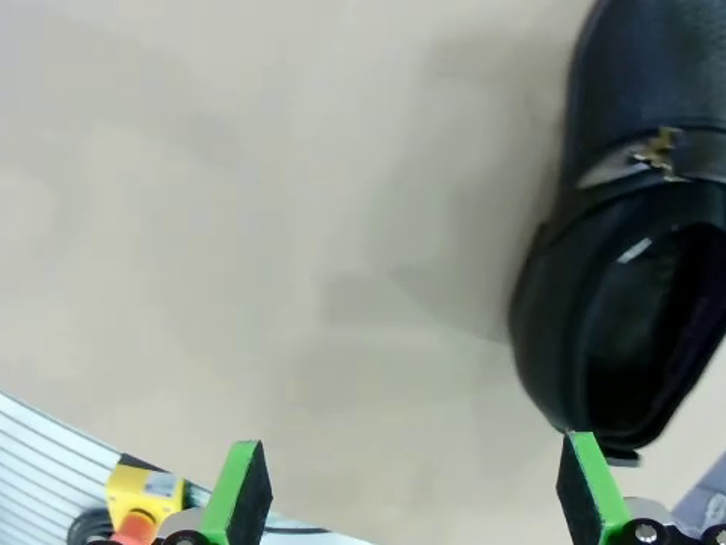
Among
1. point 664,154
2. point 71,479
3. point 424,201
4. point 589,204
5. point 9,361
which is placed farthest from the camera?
point 71,479

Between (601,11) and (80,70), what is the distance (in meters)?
0.25

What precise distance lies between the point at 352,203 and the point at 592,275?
0.12m

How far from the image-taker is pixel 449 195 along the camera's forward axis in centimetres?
25.8

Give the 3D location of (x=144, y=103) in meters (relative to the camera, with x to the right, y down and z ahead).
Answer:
(-0.108, -0.083, 0.246)

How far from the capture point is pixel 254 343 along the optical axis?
294mm

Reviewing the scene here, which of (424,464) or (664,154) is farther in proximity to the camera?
(424,464)

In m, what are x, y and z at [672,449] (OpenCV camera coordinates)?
(0.208, 0.119, 0.316)

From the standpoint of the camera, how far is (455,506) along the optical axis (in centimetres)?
33.8

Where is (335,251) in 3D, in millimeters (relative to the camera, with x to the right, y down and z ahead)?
(-14, -11, 272)

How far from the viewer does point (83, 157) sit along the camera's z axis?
257 mm

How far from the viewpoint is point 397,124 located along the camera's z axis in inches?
9.70

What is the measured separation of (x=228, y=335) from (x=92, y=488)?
0.40m

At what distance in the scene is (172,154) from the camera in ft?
0.84

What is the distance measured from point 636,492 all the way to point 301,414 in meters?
0.24

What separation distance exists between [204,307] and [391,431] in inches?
5.09

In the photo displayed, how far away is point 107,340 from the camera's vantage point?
0.979ft

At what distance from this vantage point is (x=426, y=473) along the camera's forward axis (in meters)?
0.33

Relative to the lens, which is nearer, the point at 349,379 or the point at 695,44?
the point at 695,44

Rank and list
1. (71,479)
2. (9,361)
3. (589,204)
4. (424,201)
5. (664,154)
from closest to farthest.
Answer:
(664,154) < (589,204) < (424,201) < (9,361) < (71,479)

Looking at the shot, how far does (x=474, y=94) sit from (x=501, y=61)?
2.0cm

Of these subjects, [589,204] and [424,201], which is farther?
[424,201]

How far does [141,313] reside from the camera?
29.1cm
